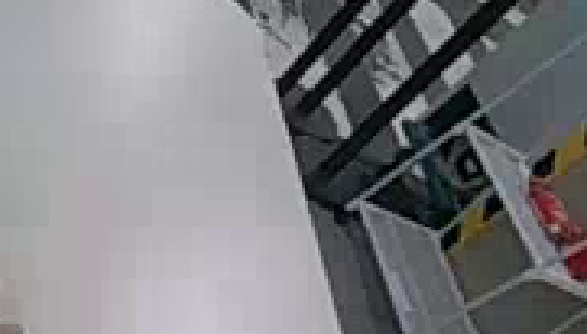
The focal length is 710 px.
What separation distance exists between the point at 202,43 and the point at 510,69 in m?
2.209

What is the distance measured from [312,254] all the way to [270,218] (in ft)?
0.140

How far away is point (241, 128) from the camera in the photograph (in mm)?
610

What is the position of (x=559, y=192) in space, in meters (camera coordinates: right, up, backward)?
(0.807, -0.089, -2.338)

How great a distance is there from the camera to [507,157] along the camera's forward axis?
2.225m

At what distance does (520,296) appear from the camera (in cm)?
225.5

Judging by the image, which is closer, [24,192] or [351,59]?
[24,192]

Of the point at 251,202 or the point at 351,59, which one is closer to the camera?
the point at 251,202

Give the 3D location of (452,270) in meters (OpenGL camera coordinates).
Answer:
(0.531, -0.360, -2.494)

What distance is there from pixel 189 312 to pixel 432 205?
238.7 centimetres

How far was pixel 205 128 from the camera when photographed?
1.882ft

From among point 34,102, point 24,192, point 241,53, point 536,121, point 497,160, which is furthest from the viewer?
point 536,121

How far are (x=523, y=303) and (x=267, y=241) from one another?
189.2 cm

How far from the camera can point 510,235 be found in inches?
94.23

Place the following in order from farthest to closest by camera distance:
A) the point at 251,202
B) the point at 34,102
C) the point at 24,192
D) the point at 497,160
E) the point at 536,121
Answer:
1. the point at 536,121
2. the point at 497,160
3. the point at 251,202
4. the point at 34,102
5. the point at 24,192

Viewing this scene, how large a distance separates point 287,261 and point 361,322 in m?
1.604

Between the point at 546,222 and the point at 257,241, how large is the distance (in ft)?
5.476

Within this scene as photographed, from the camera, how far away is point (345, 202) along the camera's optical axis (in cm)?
242.0

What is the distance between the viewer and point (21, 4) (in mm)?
525

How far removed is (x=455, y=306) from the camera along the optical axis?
7.663 ft

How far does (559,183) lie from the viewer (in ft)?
7.715

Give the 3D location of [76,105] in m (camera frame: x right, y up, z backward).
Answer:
(-0.154, 0.044, -0.489)

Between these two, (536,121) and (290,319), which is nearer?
(290,319)
